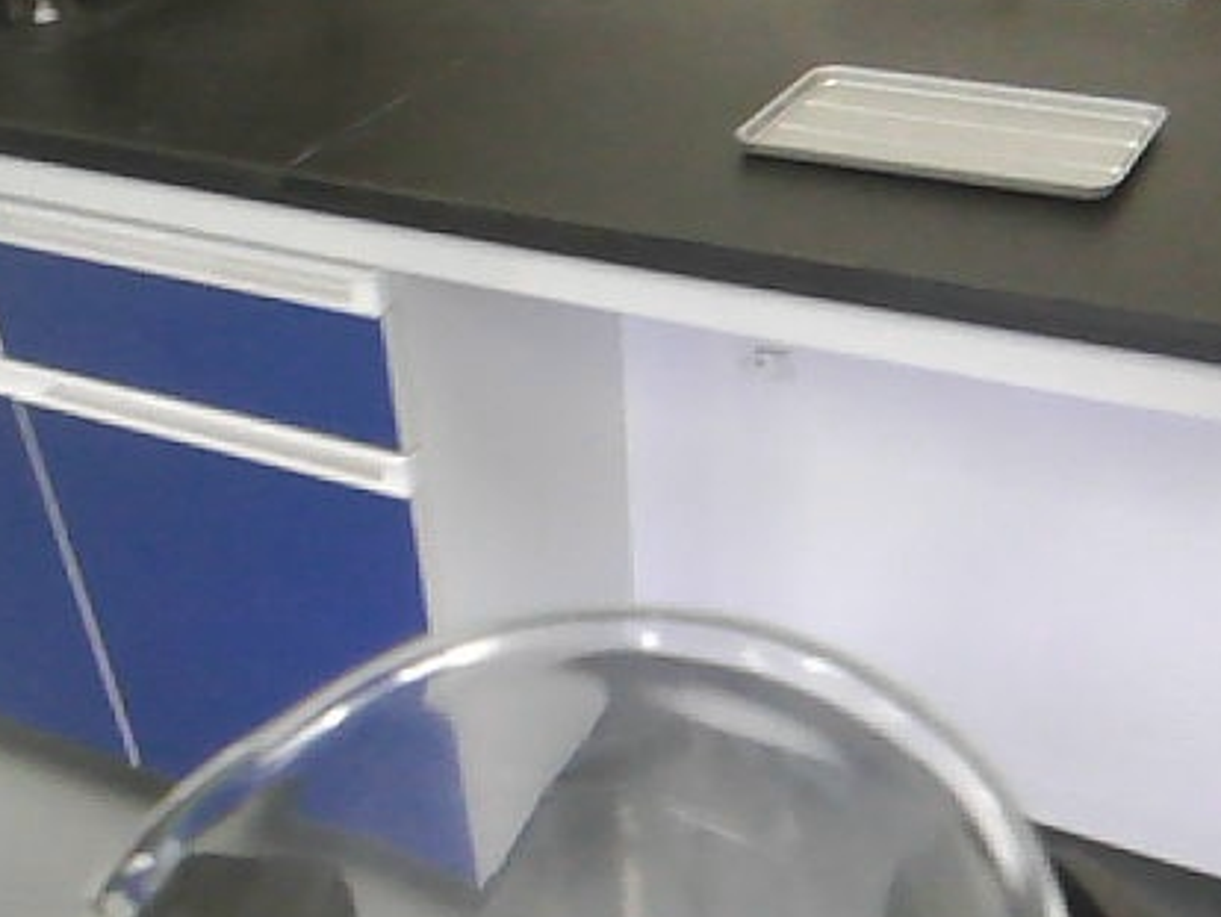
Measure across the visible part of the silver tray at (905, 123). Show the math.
Actual size ≈ 23.8 cm
Edge pixels: (768, 106), (1140, 154)
Size in the image = sqrt((1140 - 768)^2 + (154 - 106)^2) = 375 px
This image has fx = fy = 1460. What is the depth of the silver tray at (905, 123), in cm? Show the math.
Depth = focal length * actual size / size in the image = 1460 * 23.8 / 375 = 92.7 cm
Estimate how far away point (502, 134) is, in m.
0.965
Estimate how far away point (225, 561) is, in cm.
122.4
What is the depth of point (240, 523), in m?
1.187
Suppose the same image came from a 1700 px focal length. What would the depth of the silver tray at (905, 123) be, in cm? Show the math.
Depth = focal length * actual size / size in the image = 1700 * 23.8 / 375 = 107.9 cm
